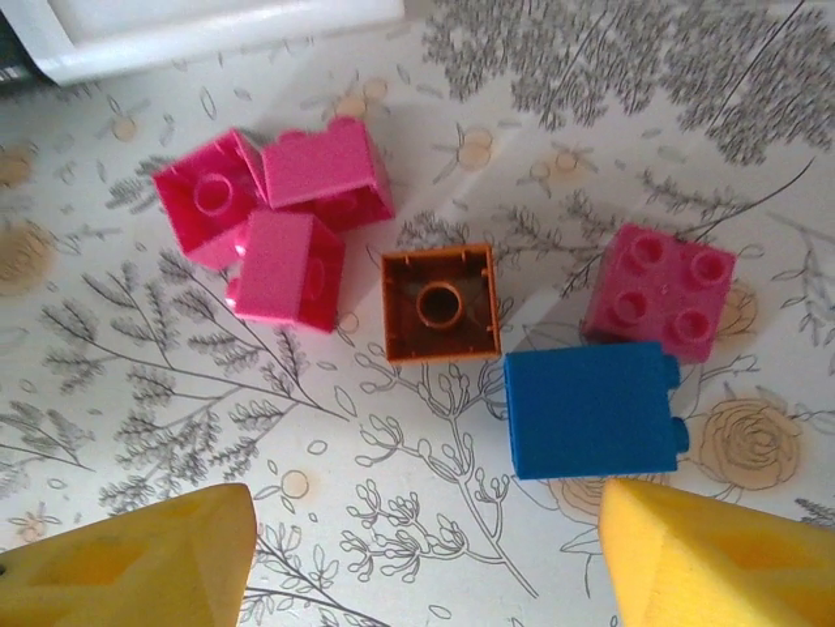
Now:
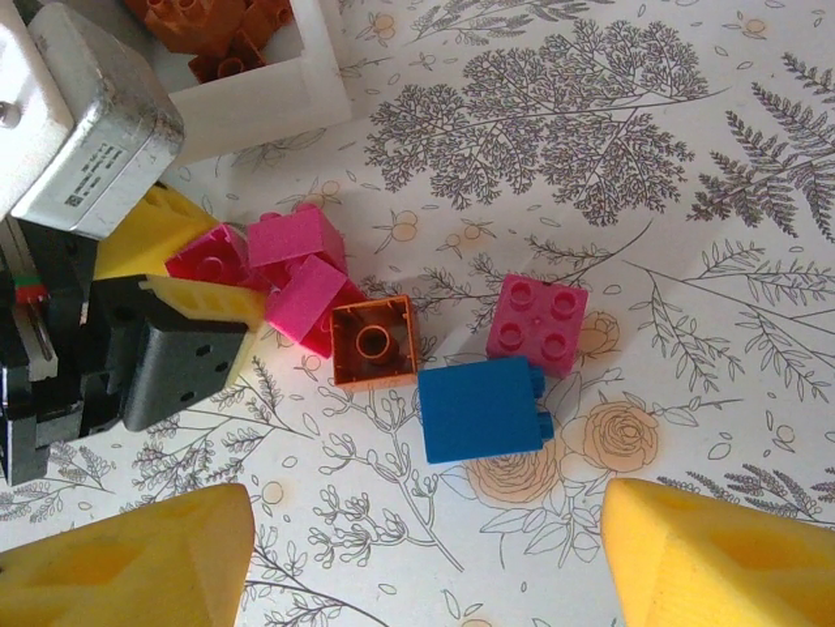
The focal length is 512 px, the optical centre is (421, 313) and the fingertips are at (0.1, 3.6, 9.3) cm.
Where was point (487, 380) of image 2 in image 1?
[605, 372]
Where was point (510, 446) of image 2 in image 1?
[635, 461]
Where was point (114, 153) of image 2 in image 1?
out of view
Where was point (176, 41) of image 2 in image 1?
out of view
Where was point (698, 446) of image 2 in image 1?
out of view
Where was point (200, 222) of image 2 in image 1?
[200, 126]
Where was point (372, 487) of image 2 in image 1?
[424, 486]
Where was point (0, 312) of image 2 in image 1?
out of view
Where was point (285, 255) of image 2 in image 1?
[316, 187]
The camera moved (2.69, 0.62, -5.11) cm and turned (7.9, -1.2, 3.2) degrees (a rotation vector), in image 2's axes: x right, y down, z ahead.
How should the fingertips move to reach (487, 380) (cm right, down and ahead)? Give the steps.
In image 1: (605, 372)
Lens distortion: small
With the camera's turn undone = (605, 372) rotated by (-7.9, 1.2, -3.2) degrees = (627, 435)
Disparity in x = 627 - 487 = 140 px
Pixels from centre = 627 - 421 = 206 px
Depth = (focal length * move right - pixels from centre * move ahead) / disparity = (512 * 2.69 - 206 * (-5.11)) / 140 = (1377.28 - (-1052.66)) / 140 = 2429.94 / 140 = 17.4 cm
Right of the camera = (x - centre x) * depth / focal length = (487 - 421) * 17.4 / 512 = 2.2 cm
Down from the camera = (y - centre y) * depth / focal length = (380 - 313) * 17.4 / 512 = 2.3 cm
Offset = (right, down, depth) - fingertips = (2.2, 2.3, 17.4) - (0.1, 3.6, 9.3) = (2.1, -1.3, 8.1) cm
Between the fingers? no
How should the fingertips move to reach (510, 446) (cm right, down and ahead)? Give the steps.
In image 1: (635, 461)
Lens distortion: small
With the camera's turn undone = (635, 461) rotated by (-7.9, 1.2, -3.2) degrees = (669, 529)
Disparity in x = 669 - 510 = 159 px
Pixels from centre = 669 - 421 = 248 px
Depth = (focal length * move right - pixels from centre * move ahead) / disparity = (512 * 2.69 - 248 * (-5.11)) / 159 = (1377.28 - (-1267.28)) / 159 = 2644.56 / 159 = 16.6 cm
Right of the camera = (x - centre x) * depth / focal length = (510 - 421) * 16.6 / 512 = 2.9 cm
Down from the camera = (y - centre y) * depth / focal length = (446 - 313) * 16.6 / 512 = 4.3 cm
Offset = (right, down, depth) - fingertips = (2.9, 4.3, 16.6) - (0.1, 3.6, 9.3) = (2.8, 0.7, 7.3) cm
Between the fingers? no
